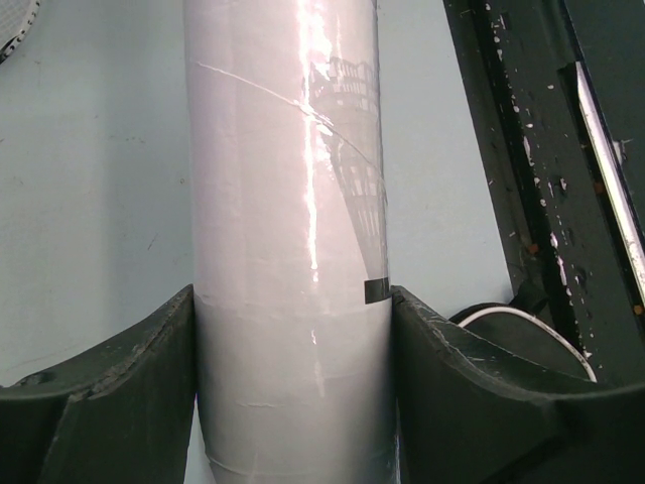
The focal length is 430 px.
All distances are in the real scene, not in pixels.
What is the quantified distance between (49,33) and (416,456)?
510 millimetres

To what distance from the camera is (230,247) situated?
10.9cm

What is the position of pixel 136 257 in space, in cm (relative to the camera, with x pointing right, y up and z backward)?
(-15.7, -1.3, -35.8)

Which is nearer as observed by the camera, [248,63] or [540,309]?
[248,63]

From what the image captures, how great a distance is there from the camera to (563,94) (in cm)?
35.4

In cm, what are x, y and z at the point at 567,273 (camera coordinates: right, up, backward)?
(17.8, -2.3, -32.1)

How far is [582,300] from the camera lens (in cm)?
31.6

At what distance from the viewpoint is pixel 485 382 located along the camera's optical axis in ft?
0.234

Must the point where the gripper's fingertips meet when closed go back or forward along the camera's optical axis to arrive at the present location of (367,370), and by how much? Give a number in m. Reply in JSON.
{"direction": "back", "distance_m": 0.036}

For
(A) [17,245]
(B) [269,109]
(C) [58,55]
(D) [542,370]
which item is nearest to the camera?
(D) [542,370]

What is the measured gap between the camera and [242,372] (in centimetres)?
10.8

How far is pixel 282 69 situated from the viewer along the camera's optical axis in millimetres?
108

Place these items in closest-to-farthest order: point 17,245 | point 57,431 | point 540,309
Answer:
1. point 57,431
2. point 540,309
3. point 17,245

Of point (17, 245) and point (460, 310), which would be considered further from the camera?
point (17, 245)

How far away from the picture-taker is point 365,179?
0.384ft

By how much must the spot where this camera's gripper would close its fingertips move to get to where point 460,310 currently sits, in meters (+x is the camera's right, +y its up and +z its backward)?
(0.109, -0.032, -0.173)

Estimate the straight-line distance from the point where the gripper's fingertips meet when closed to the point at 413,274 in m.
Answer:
0.198

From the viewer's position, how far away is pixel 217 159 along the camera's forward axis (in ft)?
0.366

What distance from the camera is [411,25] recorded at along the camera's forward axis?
1.261 ft

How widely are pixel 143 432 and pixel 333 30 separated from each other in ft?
0.342

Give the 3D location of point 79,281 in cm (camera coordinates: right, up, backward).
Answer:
(-20.8, -3.4, -35.8)

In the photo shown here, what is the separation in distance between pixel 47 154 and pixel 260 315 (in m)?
0.386

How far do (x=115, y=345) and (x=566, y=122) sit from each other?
369 mm

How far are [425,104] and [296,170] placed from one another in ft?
0.953

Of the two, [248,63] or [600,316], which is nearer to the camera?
[248,63]

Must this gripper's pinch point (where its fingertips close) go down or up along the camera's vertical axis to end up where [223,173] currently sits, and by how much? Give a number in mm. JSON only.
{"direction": "up", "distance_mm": 36}
